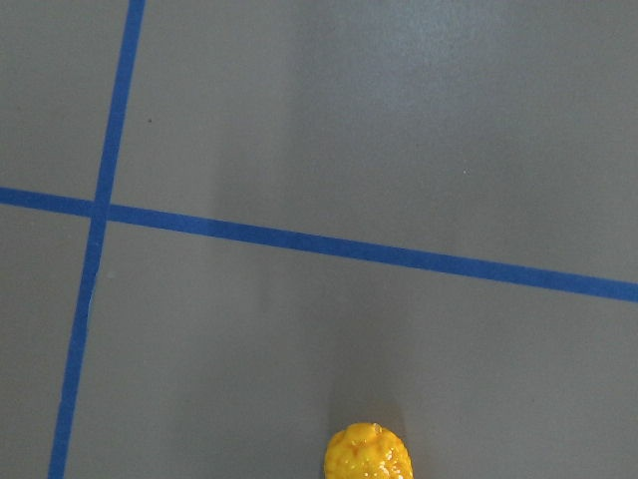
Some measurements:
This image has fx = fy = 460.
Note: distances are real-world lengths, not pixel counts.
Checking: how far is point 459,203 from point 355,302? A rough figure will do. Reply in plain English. My estimate is 79 millimeters.
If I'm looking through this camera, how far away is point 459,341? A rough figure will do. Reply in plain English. Looks like 250 millimeters.
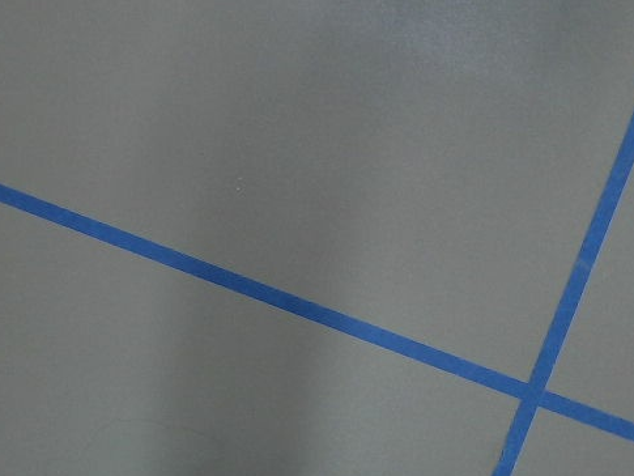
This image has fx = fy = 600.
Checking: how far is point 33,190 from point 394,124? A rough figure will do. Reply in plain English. My estimate is 214 millimeters.
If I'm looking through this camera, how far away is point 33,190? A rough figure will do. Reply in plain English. Looks like 355 millimeters.
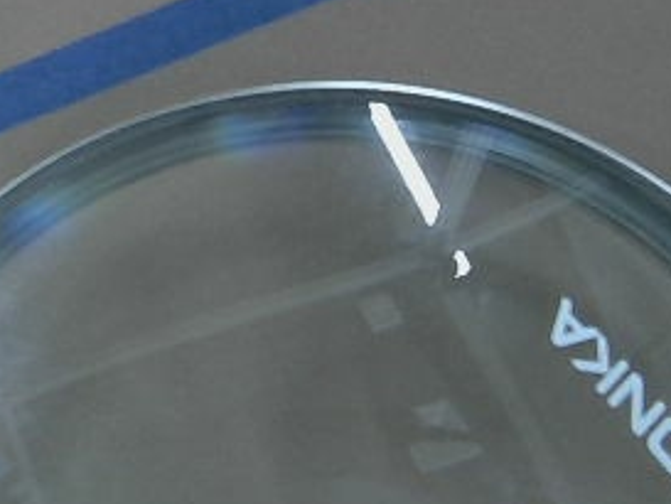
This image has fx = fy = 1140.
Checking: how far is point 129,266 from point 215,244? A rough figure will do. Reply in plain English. My estimate is 15 millimeters.
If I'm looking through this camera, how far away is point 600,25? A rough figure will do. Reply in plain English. Looks like 199 millimeters.
